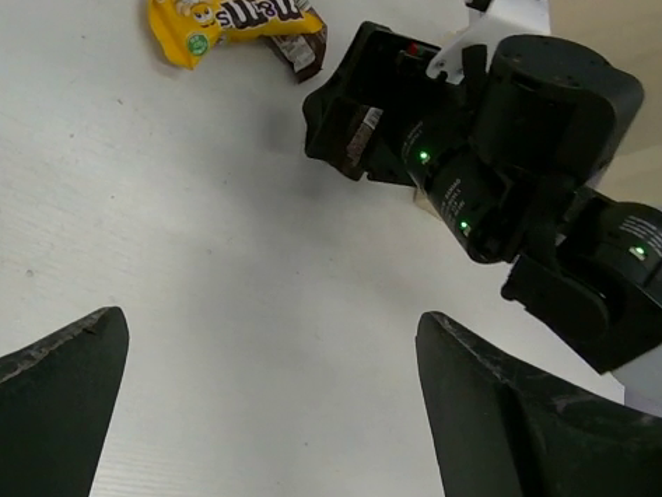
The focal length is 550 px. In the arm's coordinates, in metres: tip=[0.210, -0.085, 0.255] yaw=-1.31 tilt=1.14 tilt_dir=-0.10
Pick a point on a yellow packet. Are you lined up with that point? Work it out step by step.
Yellow packet: at (248, 6)
Going straight down, the gripper lands at: (46, 329)
Gap right in the image ≈ 0.116 m
Gap up in the image ≈ 0.236 m
Image right, in the arm's axes = (cos(yaw), sin(yaw)) = (cos(-1.31), sin(-1.31)) = (0.258, -0.966)
Image up, in the arm's axes = (-sin(yaw), cos(yaw)) = (0.966, 0.258)
Move = gap right × image right + gap up × image up = 0.116 × (0.258, -0.966) + 0.236 × (0.966, 0.258) = (0.258, -0.051) m
Goal = tip + move = (0.210, -0.085) + (0.258, -0.051) = (0.468, -0.136) m
Distance to move = √(0.258² + (-0.051)²) = 0.263 m
Lined up (within 0.02 m)? 0.263 ≥ 0.02, so no
